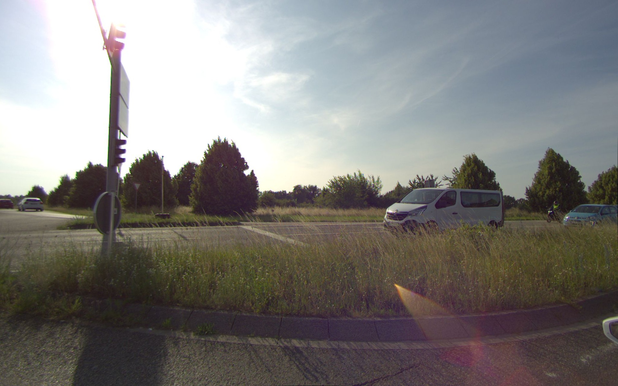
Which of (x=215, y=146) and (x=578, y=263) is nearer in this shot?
(x=578, y=263)

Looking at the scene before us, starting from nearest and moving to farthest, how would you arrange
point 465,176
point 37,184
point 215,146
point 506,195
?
point 506,195 → point 215,146 → point 465,176 → point 37,184

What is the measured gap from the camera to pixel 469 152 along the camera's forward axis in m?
40.6

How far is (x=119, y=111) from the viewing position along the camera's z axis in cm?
1415

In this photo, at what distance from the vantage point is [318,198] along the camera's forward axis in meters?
55.7

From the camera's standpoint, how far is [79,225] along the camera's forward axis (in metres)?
12.1

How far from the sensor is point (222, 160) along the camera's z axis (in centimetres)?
3096

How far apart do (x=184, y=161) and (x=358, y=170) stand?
3019 cm

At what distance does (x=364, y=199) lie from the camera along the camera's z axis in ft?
154

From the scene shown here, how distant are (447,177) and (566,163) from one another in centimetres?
1603

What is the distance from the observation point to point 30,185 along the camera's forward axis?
6929cm

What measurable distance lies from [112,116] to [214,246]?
11.1m

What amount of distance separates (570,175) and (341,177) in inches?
1259

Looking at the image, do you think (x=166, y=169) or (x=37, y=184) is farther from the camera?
(x=37, y=184)

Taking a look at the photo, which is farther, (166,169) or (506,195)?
(166,169)

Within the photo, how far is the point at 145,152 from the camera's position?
137 feet

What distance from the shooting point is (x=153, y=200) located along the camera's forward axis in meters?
39.6

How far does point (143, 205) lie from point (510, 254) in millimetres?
41200

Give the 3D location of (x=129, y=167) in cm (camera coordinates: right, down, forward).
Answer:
(-2336, -340, 4072)

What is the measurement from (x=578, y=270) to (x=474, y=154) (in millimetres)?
39237

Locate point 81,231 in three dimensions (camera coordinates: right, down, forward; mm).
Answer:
(-7665, 1164, 10574)

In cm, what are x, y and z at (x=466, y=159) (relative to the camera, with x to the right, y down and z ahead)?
(1990, -439, 4058)

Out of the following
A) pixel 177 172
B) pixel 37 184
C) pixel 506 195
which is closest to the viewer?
pixel 506 195
